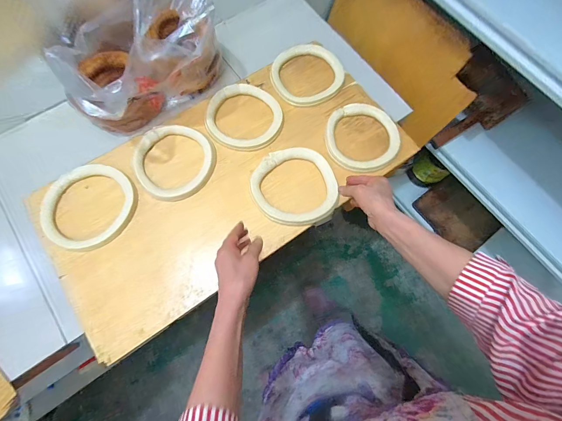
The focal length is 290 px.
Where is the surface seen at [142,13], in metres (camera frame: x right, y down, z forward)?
(-0.259, -0.368, 0.543)

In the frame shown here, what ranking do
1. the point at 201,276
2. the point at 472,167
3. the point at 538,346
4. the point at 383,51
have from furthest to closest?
the point at 472,167 > the point at 383,51 > the point at 201,276 > the point at 538,346

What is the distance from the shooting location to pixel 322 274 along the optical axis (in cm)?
134.6

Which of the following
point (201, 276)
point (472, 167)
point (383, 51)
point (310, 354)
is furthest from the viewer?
point (472, 167)

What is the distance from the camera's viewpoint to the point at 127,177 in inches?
25.30

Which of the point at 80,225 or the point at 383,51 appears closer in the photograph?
the point at 80,225

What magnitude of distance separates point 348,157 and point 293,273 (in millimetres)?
801

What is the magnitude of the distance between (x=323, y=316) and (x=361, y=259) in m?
0.31

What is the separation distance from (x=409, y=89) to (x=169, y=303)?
1.02m

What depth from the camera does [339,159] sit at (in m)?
0.66

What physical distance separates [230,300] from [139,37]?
1.648ft

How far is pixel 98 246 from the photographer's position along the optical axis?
0.60 metres

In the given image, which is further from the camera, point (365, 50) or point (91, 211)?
point (365, 50)

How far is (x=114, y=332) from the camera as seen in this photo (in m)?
0.56

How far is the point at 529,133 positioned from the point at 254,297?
1176mm

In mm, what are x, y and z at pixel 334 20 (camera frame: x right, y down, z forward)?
(191, -674, 1032)

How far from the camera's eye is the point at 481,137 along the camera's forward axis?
3.350ft

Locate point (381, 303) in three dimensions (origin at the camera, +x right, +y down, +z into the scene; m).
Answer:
(0.467, 0.433, 1.351)

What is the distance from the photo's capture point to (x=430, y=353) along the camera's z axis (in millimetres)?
1267

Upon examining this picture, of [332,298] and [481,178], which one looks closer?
[481,178]

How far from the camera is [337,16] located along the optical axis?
101.7 cm

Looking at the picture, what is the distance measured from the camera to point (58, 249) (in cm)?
58.7

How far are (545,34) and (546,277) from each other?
0.87m
